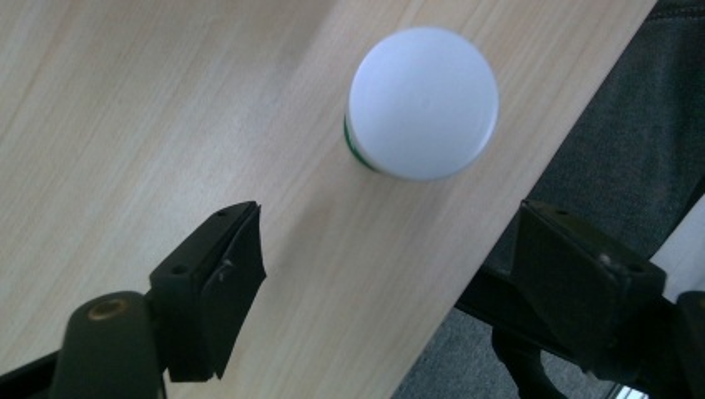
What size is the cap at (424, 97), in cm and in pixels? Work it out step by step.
Physical size ≈ 3.8 cm
Endpoints: (408, 179), (438, 29)
Size in pixels = sqrt((438 - 408)^2 + (179 - 29)^2) = 153 px
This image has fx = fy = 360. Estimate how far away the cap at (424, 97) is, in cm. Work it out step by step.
Depth = focal length * physical size / size in pixels = 360 * 3.8 / 153 = 8.9 cm
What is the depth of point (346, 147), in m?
0.149
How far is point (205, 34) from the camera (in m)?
0.140
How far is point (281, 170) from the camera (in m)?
0.148
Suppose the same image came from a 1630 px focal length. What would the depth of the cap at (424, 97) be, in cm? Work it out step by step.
Depth = focal length * physical size / size in pixels = 1630 * 3.8 / 153 = 40.5 cm
